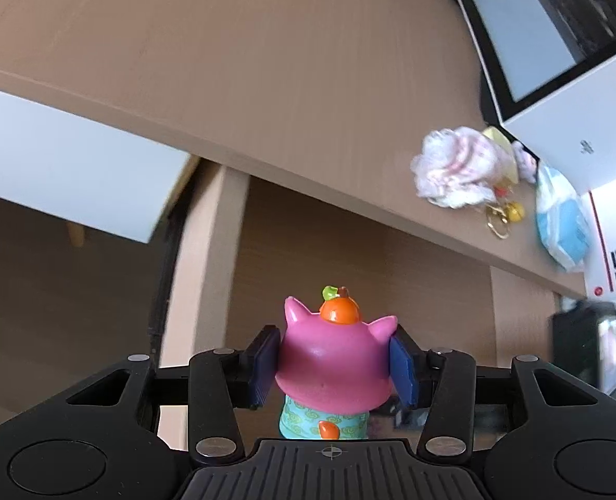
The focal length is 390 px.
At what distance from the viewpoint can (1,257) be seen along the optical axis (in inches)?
26.14

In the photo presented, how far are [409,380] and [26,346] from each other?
85.0 cm

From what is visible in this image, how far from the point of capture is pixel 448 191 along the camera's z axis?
0.232m

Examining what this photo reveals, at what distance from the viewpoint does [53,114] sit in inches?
6.14

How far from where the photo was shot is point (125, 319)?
78.5 centimetres

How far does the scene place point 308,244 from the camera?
0.325 m

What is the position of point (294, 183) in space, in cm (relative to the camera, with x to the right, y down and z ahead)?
(-0.7, -3.5, 20.7)

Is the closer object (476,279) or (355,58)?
(355,58)

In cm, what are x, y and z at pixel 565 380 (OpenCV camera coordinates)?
(5.9, 3.1, 7.2)

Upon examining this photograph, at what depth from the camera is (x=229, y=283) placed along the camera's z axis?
19.7 centimetres

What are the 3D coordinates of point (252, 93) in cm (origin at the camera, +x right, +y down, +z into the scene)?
(-3.1, -8.6, 20.3)

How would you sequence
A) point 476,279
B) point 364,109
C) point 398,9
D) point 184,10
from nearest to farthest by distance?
1. point 184,10
2. point 364,109
3. point 398,9
4. point 476,279

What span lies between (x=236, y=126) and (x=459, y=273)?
32.5cm

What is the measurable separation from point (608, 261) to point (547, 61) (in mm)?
244

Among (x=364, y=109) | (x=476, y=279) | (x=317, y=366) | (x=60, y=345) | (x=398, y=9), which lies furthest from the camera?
(x=60, y=345)

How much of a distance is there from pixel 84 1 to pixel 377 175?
209mm

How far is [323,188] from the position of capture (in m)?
0.211

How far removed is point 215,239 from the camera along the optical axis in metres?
0.199

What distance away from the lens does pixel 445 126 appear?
30.2 centimetres

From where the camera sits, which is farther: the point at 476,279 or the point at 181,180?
the point at 476,279

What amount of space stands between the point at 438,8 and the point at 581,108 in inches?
8.93

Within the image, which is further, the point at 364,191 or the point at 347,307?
the point at 364,191

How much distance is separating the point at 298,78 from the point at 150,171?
0.105 metres
